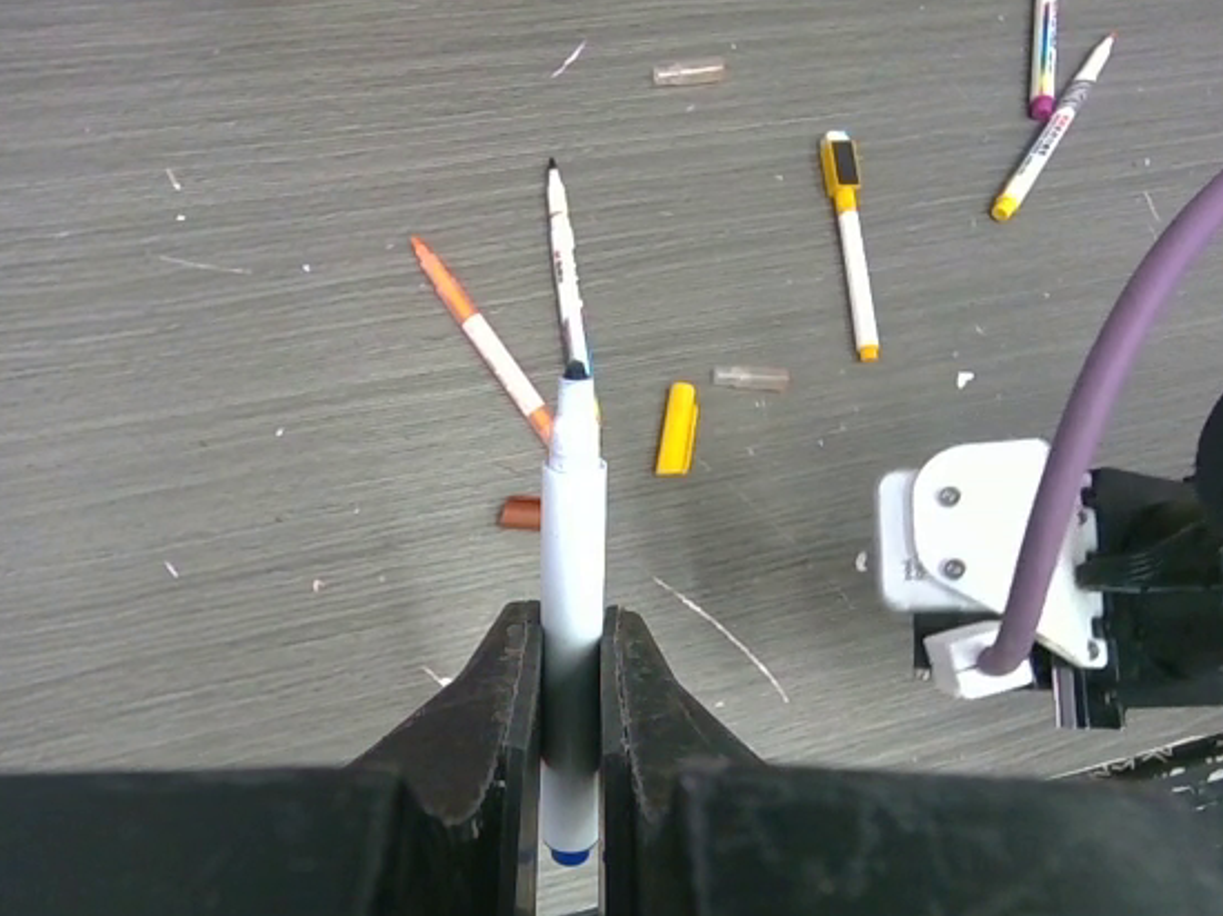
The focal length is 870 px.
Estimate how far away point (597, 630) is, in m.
0.127
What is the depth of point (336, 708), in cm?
34.8
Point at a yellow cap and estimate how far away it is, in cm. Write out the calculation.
Location: (681, 410)
Edges: (671, 475), (688, 383)
Size in pixels = √((688 − 671)² + (475 − 383)²) = 94 px
Actual size ≈ 4.2 cm
Distance from the camera = focal length × actual size / size in pixels = 870 × 4.2 / 94 = 38.9 cm
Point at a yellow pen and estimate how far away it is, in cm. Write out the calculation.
Location: (834, 150)
Edges: (834, 131), (872, 361)
Size in pixels = √((872 − 834)² + (361 − 131)²) = 233 px
Actual size ≈ 11.4 cm
Distance from the camera = focal length × actual size / size in pixels = 870 × 11.4 / 233 = 42.6 cm
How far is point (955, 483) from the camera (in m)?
0.235
